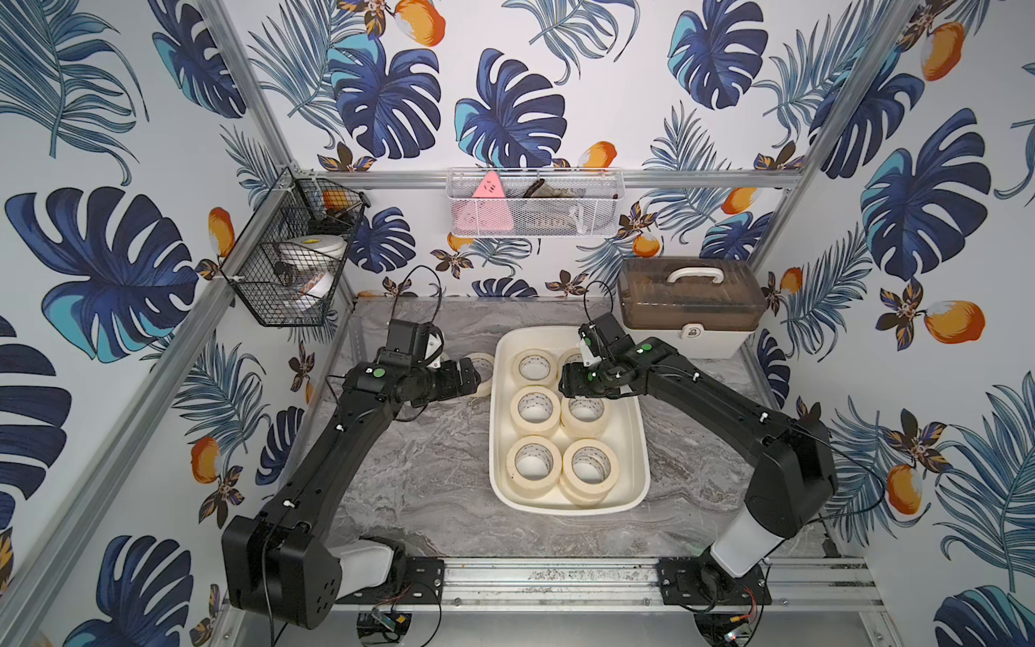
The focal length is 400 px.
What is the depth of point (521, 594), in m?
0.75
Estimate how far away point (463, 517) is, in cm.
83.7
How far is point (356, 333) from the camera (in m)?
1.15
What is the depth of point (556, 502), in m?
0.87
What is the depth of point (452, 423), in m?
0.97
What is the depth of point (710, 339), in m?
1.01
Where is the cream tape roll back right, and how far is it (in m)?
(536, 367), 1.066 m
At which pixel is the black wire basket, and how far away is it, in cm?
(287, 265), 82.1 cm
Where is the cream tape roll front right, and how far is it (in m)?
(590, 470), 0.900 m
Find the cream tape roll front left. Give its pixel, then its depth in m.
(534, 464), 0.907 m
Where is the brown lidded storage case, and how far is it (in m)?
(718, 302), 1.099 m
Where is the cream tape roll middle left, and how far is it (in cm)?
(535, 411), 98.6 cm
